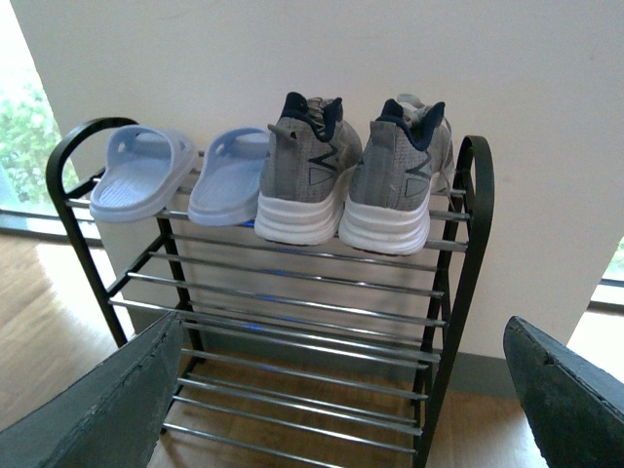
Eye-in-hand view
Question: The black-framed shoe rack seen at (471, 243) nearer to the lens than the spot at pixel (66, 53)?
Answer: Yep

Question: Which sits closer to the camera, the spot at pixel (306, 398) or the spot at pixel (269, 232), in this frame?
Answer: The spot at pixel (269, 232)

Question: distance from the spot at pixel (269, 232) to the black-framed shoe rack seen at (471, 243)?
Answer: Approx. 18.2 cm

